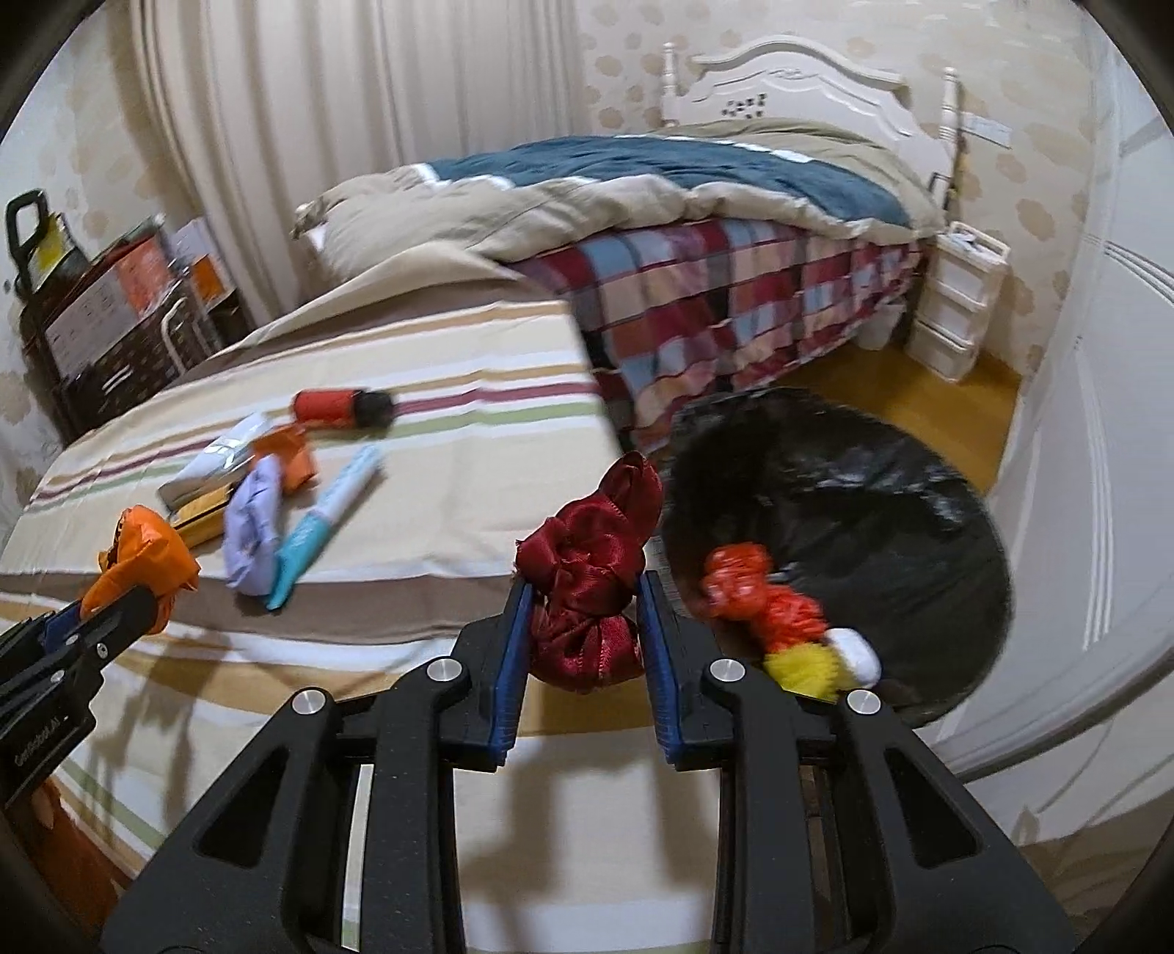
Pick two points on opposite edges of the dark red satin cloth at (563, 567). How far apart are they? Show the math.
Real size ≈ 3.2 cm
Edge pixels: (515, 562), (641, 576)
Size in pixels = √((641 − 515)² + (576 − 562)²) = 127 px
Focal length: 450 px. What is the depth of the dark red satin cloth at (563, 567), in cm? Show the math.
Distance = focal length × real size / size in pixels = 450 × 3.2 / 127 = 11.3 cm
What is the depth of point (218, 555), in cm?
17.7
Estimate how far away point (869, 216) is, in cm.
79.3
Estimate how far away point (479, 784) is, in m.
0.112
